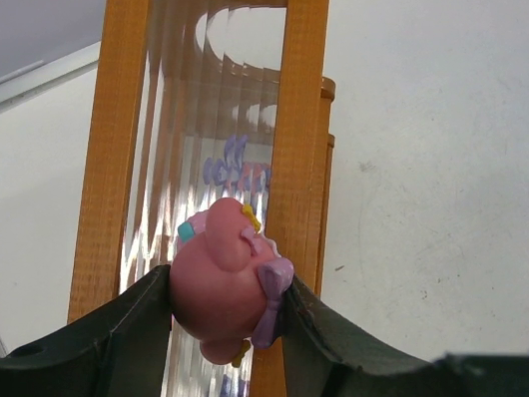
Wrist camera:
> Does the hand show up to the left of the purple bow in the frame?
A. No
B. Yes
B
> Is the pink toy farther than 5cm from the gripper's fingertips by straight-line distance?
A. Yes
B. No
B
